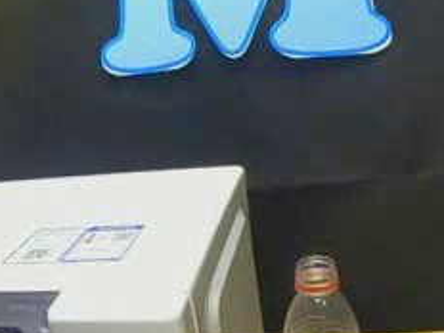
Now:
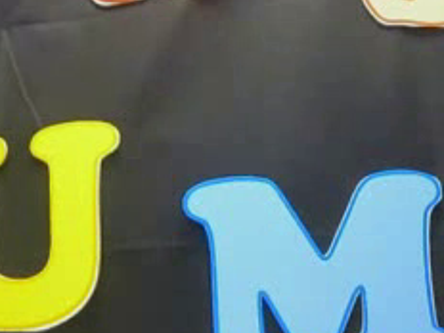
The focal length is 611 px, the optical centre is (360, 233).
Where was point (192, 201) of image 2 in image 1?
out of view
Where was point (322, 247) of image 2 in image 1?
out of view
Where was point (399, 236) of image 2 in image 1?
out of view
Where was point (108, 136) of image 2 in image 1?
out of view
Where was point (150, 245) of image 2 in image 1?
out of view
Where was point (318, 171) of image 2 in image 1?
out of view
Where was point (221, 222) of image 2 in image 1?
out of view
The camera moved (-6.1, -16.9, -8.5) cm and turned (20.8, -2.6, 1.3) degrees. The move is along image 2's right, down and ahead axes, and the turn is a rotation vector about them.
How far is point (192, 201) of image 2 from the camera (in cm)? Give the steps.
Same point in image 1: out of view, so can't triangulate
Depth ≈ 81.1 cm
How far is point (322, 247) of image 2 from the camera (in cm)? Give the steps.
Same point in image 1: out of view, so can't triangulate
Depth ≈ 81.1 cm
